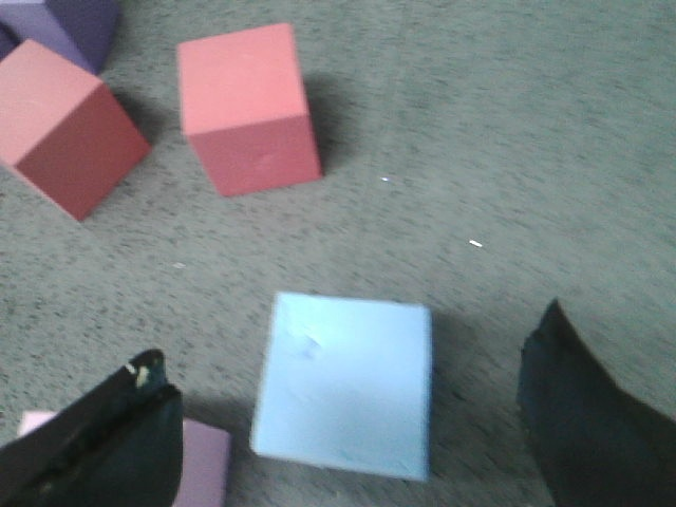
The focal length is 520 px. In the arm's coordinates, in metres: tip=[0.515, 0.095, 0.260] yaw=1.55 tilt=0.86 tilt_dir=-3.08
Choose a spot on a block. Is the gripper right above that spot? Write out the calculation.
Block: at (245, 113)
Spot straight below the gripper: (371, 436)
Offset right in the image ~ -0.053 m
Offset up in the image ~ 0.149 m
Image right, in the arm's axes = (cos(yaw), sin(yaw)) = (cos(1.55), sin(1.55)) = (0.021, 1.000)
Image up, in the arm's axes = (-sin(yaw), cos(yaw)) = (-1.000, 0.021)
Move = offset right * image right + offset up * image up = -0.053 * (0.021, 1.000) + 0.149 * (-1.000, 0.021) = (-0.150, -0.050) m
Target = tip + move = (0.515, 0.095) + (-0.150, -0.050) = (0.365, 0.045) m
Distance to move = sqrt((-0.150)**2 + (-0.050)**2) = 0.158 m
Lined up (within 0.02 m)? 0.158 >= 0.02, so no
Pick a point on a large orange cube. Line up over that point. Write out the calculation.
Large orange cube: at (71, 143)
Spot straight below the gripper: (371, 436)
Offset right in the image ~ -0.148 m
Offset up in the image ~ 0.149 m
Image right, in the arm's axes = (cos(yaw), sin(yaw)) = (cos(1.55), sin(1.55)) = (0.021, 1.000)
Image up, in the arm's axes = (-sin(yaw), cos(yaw)) = (-1.000, 0.021)
Move = offset right * image right + offset up * image up = -0.148 * (0.021, 1.000) + 0.149 * (-1.000, 0.021) = (-0.152, -0.145) m
Target = tip + move = (0.515, 0.095) + (-0.152, -0.145) = (0.363, -0.050) m
Distance to move = sqrt((-0.152)**2 + (-0.145)**2) = 0.210 m
Already lined up (within 0.02 m)? 0.210 >= 0.02, so no
